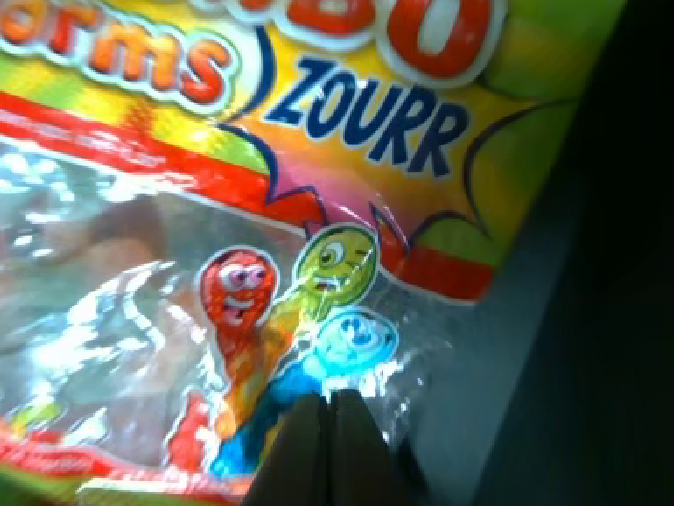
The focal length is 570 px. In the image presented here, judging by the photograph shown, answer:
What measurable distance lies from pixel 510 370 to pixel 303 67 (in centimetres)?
7.8

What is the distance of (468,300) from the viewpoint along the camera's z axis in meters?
0.119

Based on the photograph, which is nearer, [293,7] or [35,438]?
[293,7]

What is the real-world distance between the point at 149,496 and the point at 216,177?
0.071m

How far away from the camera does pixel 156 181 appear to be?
0.366 feet

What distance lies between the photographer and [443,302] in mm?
118

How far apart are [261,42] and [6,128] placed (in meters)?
0.055

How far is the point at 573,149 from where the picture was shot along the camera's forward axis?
113 millimetres

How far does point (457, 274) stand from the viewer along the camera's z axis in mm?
117

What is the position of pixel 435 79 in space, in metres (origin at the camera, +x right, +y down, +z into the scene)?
(0.018, -0.033, 0.106)

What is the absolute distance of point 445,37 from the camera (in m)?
0.103

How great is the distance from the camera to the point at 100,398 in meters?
0.121

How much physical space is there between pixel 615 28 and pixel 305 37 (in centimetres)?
5.9

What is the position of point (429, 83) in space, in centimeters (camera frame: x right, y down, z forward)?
(1.7, -3.2, 10.6)

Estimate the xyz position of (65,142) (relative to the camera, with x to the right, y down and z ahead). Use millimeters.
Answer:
(-54, -22, 111)

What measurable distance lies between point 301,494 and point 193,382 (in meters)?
0.064

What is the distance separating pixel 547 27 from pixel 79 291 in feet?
0.350

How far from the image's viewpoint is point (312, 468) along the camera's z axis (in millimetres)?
68

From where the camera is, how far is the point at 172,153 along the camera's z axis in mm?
111
